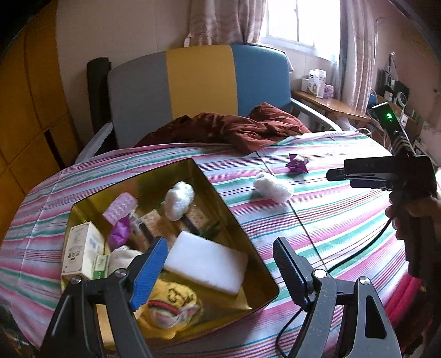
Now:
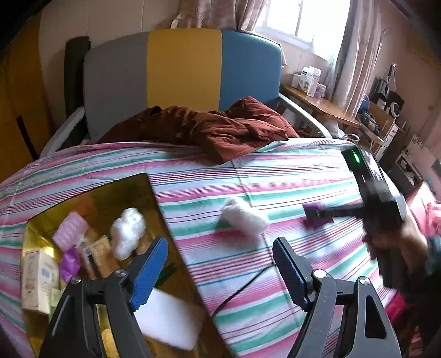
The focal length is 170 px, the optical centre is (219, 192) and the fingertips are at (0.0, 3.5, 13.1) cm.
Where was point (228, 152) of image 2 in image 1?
[253, 144]
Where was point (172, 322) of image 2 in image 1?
[221, 267]
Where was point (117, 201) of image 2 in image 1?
[166, 184]
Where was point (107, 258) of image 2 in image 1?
[158, 224]
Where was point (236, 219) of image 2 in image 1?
[266, 189]
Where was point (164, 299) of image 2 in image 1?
[213, 247]
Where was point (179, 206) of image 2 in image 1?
[218, 185]
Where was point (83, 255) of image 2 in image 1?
[134, 225]
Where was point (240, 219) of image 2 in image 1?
[269, 188]
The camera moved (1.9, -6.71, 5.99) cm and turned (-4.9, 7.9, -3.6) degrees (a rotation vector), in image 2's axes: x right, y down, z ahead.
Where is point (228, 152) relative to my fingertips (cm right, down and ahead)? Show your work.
Same point in image 1: (253, 144)
Lens distortion: too large to triangulate
Estimated depth: about 34.1 cm
Right of the camera: about 1.9 cm
Down from the camera: about -8.4 cm
From the fingertips = (right, down, depth) - fingertips = (1.9, -8.4, 34.1) - (0.0, 3.5, 13.1) = (1.9, -11.9, 21.0) cm
Would the fingertips close on that exact spot? no
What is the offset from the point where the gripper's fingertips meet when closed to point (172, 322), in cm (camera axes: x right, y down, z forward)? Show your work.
Same point in image 1: (221, 267)
Lens distortion: too large to triangulate
Estimated depth: about 13.6 cm
Right of the camera: about -4.9 cm
Down from the camera: about 13.7 cm
From the fingertips = (right, down, depth) - fingertips = (-4.9, 13.7, 13.6) - (0.0, 3.5, 13.1) = (-4.9, 10.2, 0.5) cm
Would the fingertips close on that exact spot? no
